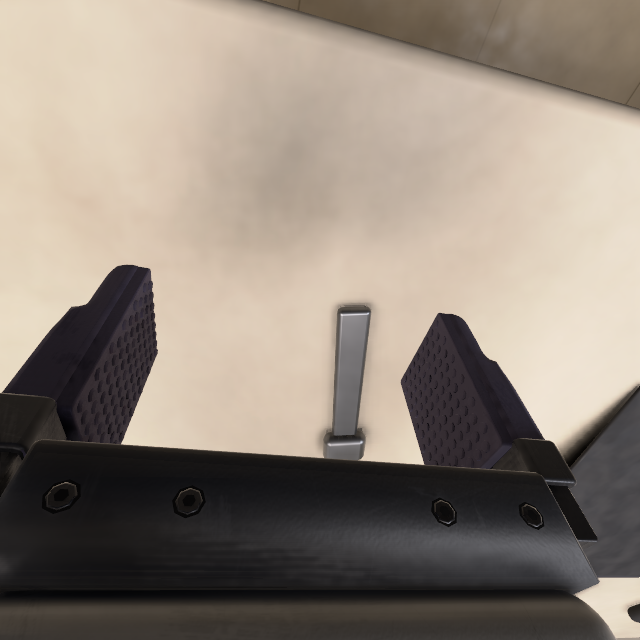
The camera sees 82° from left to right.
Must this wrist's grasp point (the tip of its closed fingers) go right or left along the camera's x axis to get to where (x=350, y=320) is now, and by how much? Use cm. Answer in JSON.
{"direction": "right", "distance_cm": 2.8}

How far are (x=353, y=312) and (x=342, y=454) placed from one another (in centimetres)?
15.5

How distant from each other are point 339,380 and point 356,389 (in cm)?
1.7

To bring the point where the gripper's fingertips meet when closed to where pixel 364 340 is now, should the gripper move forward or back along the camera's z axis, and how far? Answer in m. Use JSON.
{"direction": "forward", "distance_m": 0.112}

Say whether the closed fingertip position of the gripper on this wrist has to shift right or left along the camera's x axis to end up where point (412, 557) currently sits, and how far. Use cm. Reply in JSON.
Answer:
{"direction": "right", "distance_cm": 2.4}

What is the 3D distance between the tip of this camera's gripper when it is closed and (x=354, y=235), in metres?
0.091

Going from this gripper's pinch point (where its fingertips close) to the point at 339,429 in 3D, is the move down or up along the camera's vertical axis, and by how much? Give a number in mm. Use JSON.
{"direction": "down", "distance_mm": 88}

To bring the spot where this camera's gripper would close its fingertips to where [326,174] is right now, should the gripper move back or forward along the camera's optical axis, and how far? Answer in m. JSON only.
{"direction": "forward", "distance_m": 0.047}

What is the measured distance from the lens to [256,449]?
13.15 inches

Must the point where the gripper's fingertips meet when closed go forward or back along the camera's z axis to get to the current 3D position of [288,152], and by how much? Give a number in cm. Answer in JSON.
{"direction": "forward", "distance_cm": 4.0}

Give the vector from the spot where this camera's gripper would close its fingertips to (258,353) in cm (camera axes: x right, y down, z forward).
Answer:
(-3.4, 1.9, 12.4)

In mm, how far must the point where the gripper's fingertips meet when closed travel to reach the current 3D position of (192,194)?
100

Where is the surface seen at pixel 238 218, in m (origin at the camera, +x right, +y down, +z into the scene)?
(-0.043, -0.053, 0.190)

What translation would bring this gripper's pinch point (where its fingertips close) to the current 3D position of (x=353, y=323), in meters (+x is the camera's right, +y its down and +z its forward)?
(0.030, -0.002, 0.102)

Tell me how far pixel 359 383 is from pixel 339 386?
0.015m

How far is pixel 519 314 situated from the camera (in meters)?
0.245

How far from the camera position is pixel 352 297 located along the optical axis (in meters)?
0.228

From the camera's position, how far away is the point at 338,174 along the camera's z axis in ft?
0.586

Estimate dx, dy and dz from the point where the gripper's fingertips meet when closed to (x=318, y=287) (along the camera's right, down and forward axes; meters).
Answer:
(0.008, -0.024, 0.091)

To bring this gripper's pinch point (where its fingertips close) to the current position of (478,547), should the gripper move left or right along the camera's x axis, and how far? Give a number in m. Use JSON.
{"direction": "right", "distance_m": 0.036}
